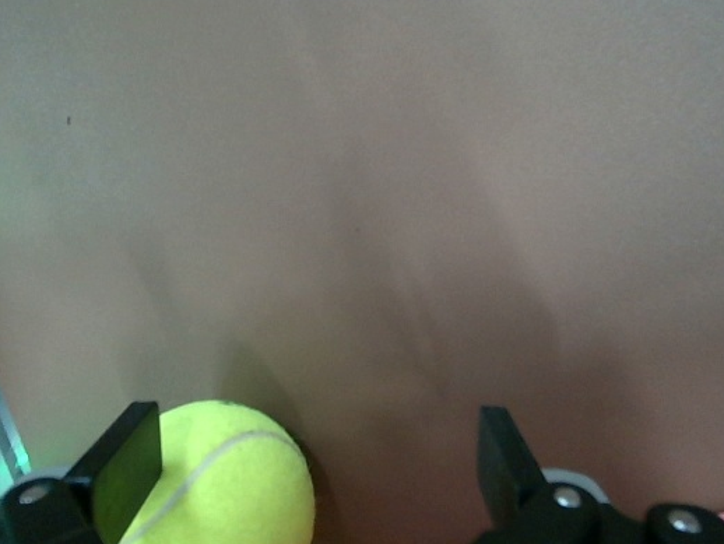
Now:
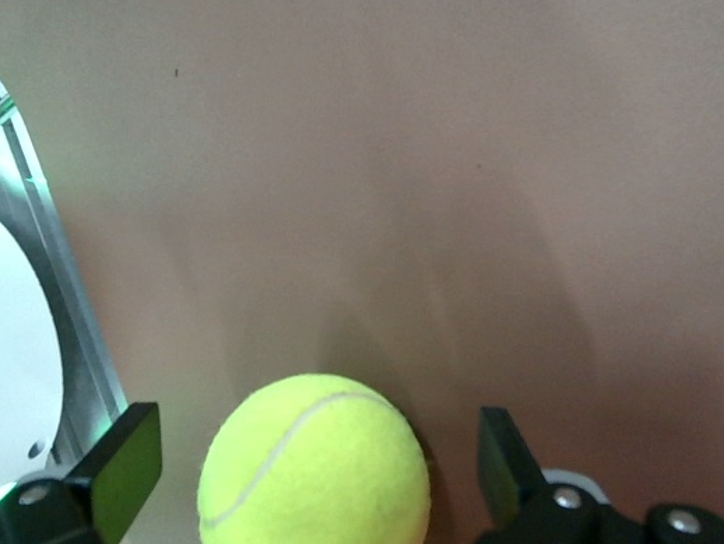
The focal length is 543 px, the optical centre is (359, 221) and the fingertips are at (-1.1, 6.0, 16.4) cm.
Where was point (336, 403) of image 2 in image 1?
[245, 444]
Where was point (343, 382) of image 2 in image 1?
[250, 417]
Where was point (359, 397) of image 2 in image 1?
[266, 437]
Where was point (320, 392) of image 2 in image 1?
[231, 430]
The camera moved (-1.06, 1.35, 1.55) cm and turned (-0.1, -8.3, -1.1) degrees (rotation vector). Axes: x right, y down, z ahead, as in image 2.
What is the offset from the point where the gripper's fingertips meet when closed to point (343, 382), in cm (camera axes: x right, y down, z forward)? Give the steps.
Match in image 1: (250, 417)
Lens distortion: small
Corrected for the turn = (250, 417) rotated by (0.1, 8.3, 1.1) degrees = (326, 411)
Parallax in y = 411 − 382 = 29 px
Pixels from centre = 411 − 221 = 190 px
Depth = (focal length × move down − pixels from centre × move ahead) / parallax = (543 × 1.35 − 190 × 1.55) / 29 = (733.05 − 294.5) / 29 = 438.55 / 29 = 15.1 cm
Right of the camera = (x − centre x) × depth / focal length = (343 − 359) × 15.1 / 543 = -0.4 cm
Down from the camera = (y − centre y) × depth / focal length = (382 − 221) × 15.1 / 543 = 4.5 cm
Offset = (right, down, depth) − fingertips = (-0.4, 4.5, 15.1) − (-1.1, 6.0, 16.4) = (0.7, -1.5, -1.3) cm
Would closing now pinch that exact spot? maybe
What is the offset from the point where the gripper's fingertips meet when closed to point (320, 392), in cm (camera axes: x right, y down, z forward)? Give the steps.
Match in image 1: (231, 430)
Lens distortion: small
Corrected for the turn = (231, 430) rotated by (0.1, 8.3, 1.1) degrees = (308, 422)
Parallax in y = 422 − 392 = 30 px
Pixels from centre = 422 − 221 = 201 px
Depth = (focal length × move down − pixels from centre × move ahead) / parallax = (543 × 1.35 − 201 × 1.55) / 30 = (733.05 − 311.55) / 30 = 421.5 / 30 = 14.1 cm
Right of the camera = (x − centre x) × depth / focal length = (320 − 359) × 14.1 / 543 = -1.0 cm
Down from the camera = (y − centre y) × depth / focal length = (392 − 221) × 14.1 / 543 = 4.4 cm
Offset = (right, down, depth) − fingertips = (-1.0, 4.4, 14.1) − (-1.1, 6.0, 16.4) = (0.1, -1.6, -2.3) cm
Would closing now pinch that exact spot? no
